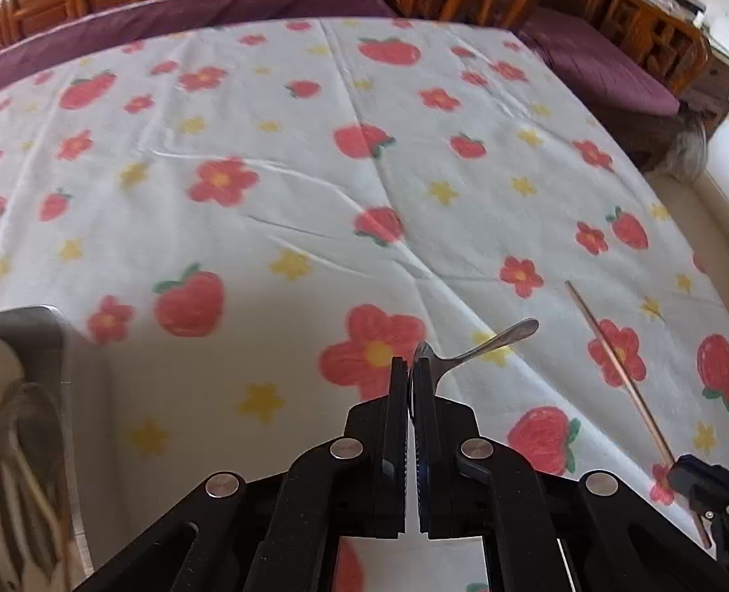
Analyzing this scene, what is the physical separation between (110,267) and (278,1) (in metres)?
0.799

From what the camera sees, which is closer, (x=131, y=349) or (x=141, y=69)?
(x=131, y=349)

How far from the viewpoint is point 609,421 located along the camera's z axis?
0.228m

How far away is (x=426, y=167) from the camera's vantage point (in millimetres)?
324

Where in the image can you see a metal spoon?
[493, 343]

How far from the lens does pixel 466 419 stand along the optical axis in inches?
3.71

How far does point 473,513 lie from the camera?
67mm

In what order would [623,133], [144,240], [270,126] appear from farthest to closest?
1. [623,133]
2. [270,126]
3. [144,240]

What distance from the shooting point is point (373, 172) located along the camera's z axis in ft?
1.029

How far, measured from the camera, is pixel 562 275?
0.285 meters

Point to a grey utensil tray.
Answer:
[87,414]

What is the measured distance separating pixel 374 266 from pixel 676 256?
0.314 metres

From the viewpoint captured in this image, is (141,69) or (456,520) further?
(141,69)

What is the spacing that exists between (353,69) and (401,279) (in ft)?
0.903

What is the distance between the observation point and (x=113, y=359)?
0.706 feet

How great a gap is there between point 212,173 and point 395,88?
8.46 inches

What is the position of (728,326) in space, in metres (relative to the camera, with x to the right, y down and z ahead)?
(0.365, 0.039, 0.279)

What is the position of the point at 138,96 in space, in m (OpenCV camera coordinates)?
(-0.250, -0.205, 0.340)

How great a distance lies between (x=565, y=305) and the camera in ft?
0.890
